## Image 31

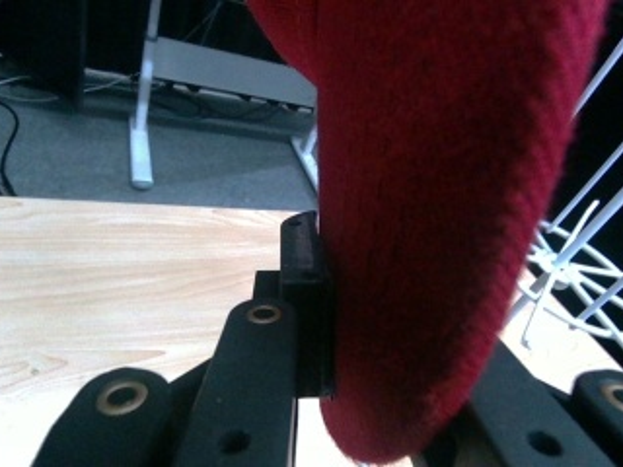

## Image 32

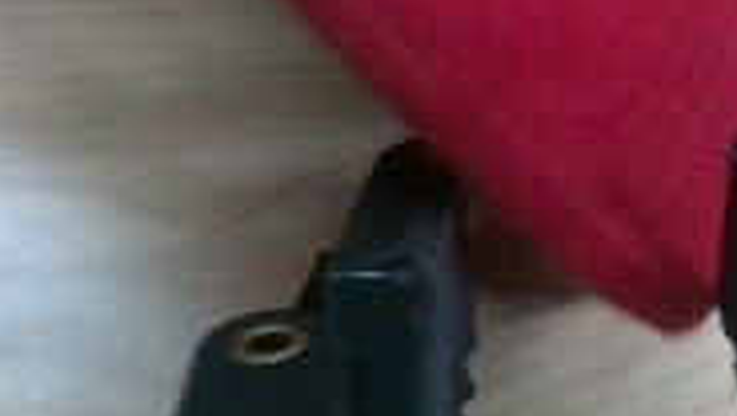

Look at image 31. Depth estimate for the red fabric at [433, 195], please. 5.3 centimeters
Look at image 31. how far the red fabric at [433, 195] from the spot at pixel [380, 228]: 1.2 centimeters
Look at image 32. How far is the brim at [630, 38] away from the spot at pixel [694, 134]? 2.1 centimeters
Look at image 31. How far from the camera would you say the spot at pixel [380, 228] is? 6.3 centimeters
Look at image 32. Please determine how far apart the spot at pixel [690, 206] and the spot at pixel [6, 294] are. 10.3 centimeters
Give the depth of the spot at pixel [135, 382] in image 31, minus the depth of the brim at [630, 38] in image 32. -9.0 centimeters
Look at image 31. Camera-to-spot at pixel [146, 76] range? 144.1 centimeters
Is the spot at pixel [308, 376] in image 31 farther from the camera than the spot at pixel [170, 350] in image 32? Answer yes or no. No
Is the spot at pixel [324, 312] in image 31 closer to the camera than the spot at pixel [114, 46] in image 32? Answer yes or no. Yes
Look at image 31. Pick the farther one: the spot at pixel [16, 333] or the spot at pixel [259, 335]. The spot at pixel [16, 333]
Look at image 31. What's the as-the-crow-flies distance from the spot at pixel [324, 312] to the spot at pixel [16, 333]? 32.0 centimeters
